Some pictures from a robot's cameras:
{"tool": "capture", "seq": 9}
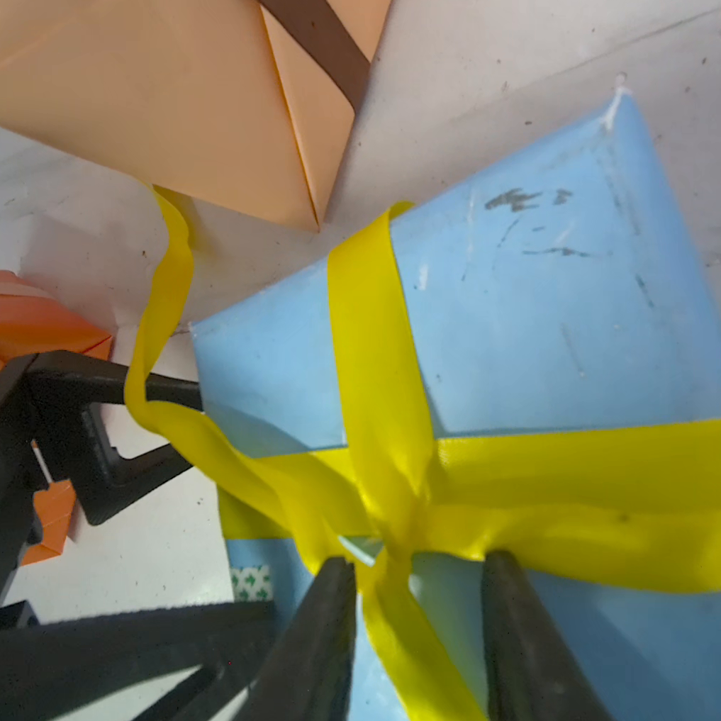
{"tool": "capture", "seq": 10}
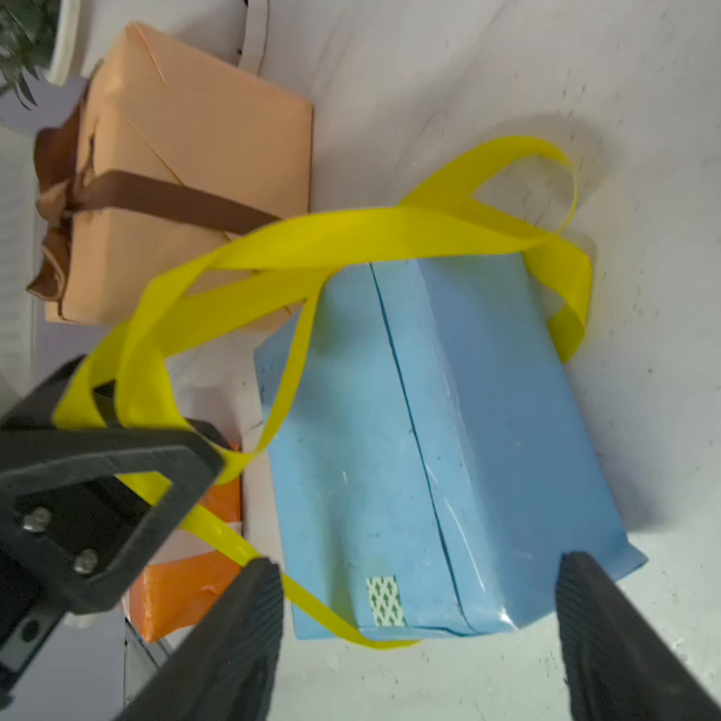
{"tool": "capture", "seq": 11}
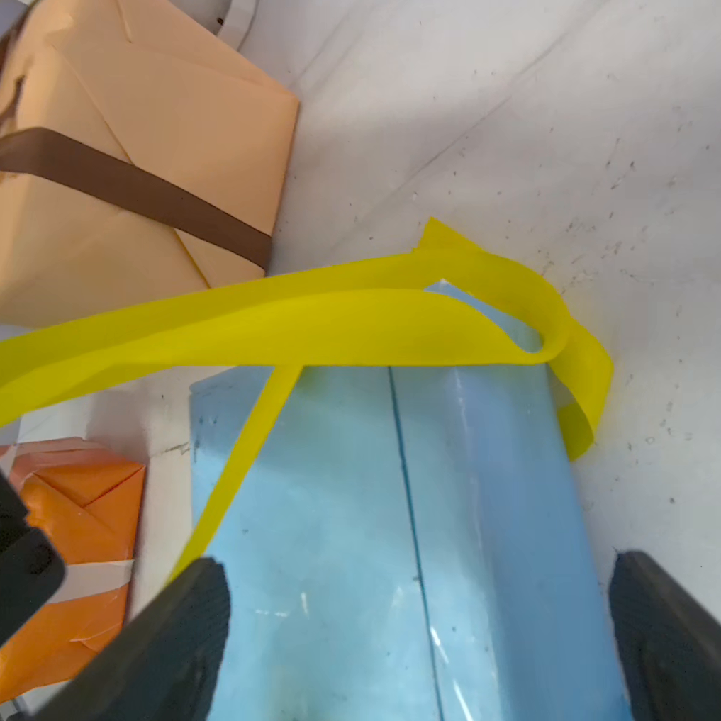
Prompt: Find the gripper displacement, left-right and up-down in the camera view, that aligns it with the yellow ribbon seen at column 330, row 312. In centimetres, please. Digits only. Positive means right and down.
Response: (-2.1, -3.4)

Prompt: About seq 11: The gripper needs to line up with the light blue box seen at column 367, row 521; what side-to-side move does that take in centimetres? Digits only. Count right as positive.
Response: -1.4

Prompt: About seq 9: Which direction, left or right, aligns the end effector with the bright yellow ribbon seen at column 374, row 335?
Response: left

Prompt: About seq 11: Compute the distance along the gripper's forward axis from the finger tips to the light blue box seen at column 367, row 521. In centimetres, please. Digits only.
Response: 3.5

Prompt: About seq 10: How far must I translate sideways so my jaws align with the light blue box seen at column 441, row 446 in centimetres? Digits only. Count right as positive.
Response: 0.8

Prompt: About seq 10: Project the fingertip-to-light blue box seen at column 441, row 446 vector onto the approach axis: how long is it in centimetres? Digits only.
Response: 6.1

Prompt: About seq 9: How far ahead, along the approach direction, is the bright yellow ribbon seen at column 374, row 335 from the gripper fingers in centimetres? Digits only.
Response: 3.5

